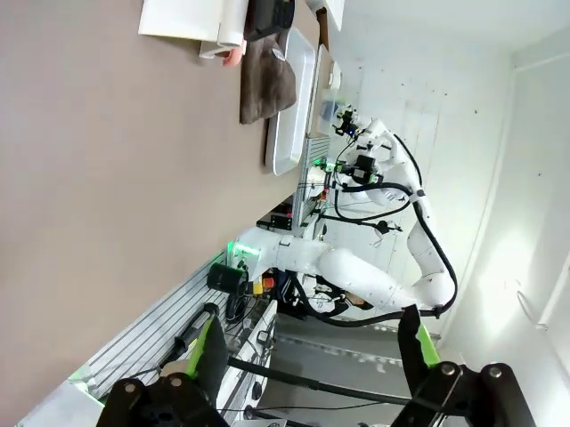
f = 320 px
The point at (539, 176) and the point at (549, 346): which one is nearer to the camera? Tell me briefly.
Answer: The point at (549, 346).
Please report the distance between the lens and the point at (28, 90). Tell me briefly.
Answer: 17 cm from the camera.
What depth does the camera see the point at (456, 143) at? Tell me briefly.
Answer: 327 cm from the camera.
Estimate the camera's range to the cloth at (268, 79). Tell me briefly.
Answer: Roughly 57 cm from the viewpoint.
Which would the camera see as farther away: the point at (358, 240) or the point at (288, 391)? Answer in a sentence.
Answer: The point at (358, 240) is more distant.
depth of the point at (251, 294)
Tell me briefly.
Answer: Close to 117 cm.
